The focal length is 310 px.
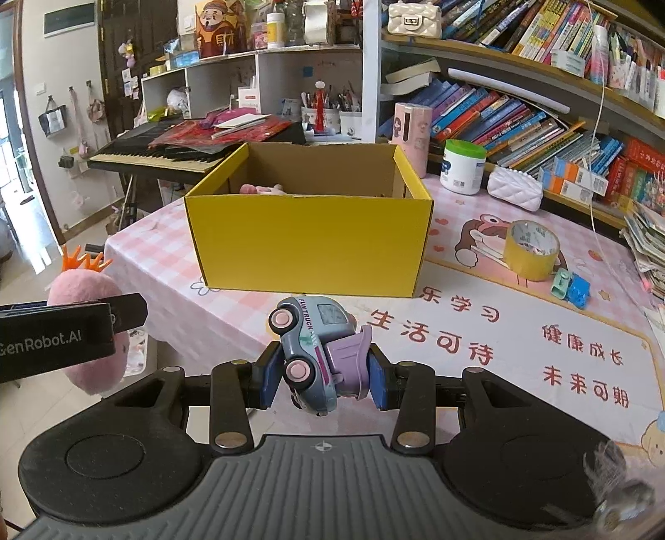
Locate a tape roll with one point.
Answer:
[532,249]

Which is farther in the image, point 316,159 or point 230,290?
point 316,159

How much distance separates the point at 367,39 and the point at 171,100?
109.9 centimetres

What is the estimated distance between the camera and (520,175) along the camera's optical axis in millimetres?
566

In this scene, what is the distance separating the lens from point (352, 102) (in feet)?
2.980

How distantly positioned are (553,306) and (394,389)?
14.88 inches

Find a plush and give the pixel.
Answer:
[262,189]

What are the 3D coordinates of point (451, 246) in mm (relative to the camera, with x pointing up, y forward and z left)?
(44, 439, -197)

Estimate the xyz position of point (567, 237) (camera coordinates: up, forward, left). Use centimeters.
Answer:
(7.8, 48.1, -49.9)

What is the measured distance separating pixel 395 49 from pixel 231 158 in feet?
2.009

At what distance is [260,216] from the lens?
11.63 inches

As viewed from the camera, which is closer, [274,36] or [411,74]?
[411,74]

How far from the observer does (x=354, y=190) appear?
1.625ft

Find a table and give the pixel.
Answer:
[499,332]

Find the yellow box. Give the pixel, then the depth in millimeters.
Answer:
[308, 245], 313 millimeters

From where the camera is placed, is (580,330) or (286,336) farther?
(580,330)

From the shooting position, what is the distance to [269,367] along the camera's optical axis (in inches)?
4.14

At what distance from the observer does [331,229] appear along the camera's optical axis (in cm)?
30.0

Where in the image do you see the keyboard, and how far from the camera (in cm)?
(166, 156), 76.7 cm

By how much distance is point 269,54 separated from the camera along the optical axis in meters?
0.852

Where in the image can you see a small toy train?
(572, 287)

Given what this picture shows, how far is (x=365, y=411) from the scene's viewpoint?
25.9 cm

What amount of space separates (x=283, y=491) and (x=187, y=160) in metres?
0.876
